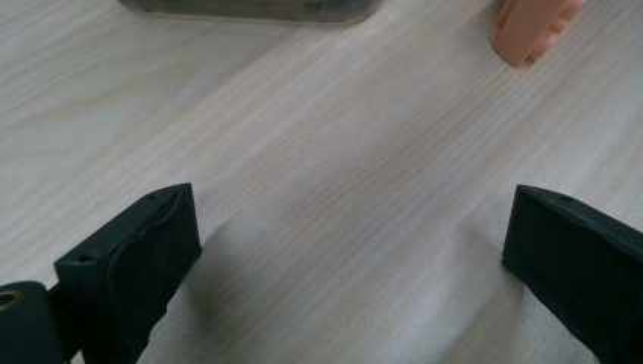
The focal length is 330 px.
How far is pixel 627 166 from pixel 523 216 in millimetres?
70

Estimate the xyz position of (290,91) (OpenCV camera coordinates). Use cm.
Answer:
(-1.2, -3.5, 12.7)

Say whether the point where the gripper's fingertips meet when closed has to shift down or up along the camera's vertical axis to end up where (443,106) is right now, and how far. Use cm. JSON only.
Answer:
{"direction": "up", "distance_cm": 3.6}

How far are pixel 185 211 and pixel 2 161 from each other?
87 millimetres

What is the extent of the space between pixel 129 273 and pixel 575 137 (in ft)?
0.472

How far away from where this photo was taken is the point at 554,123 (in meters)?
0.121

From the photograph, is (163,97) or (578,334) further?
(163,97)

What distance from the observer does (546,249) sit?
0.071m

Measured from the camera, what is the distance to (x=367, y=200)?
4.24 inches

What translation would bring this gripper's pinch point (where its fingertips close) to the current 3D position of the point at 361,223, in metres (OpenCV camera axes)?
(0.003, 0.006, -0.009)

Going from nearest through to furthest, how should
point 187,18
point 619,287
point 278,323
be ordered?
point 619,287, point 278,323, point 187,18

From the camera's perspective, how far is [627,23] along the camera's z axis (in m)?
0.144

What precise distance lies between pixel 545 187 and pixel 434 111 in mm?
45

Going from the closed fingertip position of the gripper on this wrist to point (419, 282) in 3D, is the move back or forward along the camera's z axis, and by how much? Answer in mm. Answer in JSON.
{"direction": "back", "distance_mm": 17}

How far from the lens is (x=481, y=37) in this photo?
140 mm

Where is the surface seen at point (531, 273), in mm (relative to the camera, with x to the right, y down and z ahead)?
(49, 21, 76)

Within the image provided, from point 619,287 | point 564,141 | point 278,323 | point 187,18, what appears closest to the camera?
point 619,287

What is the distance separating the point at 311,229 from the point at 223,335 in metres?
0.039

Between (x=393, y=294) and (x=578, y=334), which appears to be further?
(x=393, y=294)

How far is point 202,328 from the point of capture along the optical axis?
0.300 feet

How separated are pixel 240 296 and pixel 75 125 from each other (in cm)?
9.1

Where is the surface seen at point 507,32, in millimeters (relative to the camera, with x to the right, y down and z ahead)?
(74, -60, 131)

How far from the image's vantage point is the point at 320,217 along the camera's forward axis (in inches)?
4.14

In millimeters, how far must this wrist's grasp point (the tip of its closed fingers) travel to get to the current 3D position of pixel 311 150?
23

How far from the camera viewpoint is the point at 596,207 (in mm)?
107

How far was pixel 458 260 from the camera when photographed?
0.326 feet

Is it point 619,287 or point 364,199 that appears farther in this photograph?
point 364,199
